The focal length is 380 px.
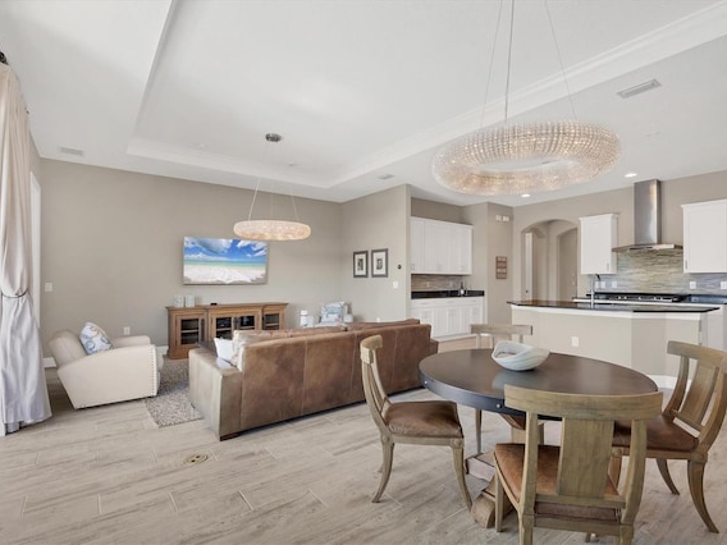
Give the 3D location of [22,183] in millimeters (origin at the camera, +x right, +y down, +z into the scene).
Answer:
(-2780, -726, 3191)

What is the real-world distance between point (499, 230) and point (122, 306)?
23.0 feet

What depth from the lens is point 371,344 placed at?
2.22 m

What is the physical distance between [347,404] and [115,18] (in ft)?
11.2

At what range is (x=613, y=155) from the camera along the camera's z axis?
2474mm

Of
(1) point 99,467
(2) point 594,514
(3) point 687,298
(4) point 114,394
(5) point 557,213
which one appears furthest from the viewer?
(5) point 557,213

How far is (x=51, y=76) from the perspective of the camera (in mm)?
3132

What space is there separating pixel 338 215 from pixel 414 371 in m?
4.73

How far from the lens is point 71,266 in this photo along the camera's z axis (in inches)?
216

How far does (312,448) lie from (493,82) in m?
3.50

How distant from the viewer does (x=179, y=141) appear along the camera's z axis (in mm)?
5169

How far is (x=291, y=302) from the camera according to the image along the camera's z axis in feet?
24.2

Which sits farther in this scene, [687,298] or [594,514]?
[687,298]

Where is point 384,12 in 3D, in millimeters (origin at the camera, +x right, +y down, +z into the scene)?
(148, -1790, 2616)

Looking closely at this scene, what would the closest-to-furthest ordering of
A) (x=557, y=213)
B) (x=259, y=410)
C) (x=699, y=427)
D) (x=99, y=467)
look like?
(x=699, y=427) < (x=99, y=467) < (x=259, y=410) < (x=557, y=213)

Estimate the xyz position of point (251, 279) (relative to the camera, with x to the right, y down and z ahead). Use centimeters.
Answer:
(-199, 13, 688)

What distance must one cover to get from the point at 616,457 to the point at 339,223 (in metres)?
6.67

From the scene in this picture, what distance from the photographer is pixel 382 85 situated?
3.58m

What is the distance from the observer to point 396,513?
2033mm

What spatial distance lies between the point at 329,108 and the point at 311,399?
9.74 feet

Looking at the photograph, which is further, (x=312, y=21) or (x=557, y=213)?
(x=557, y=213)

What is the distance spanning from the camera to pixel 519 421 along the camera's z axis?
217cm

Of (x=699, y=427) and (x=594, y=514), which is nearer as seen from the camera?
(x=594, y=514)
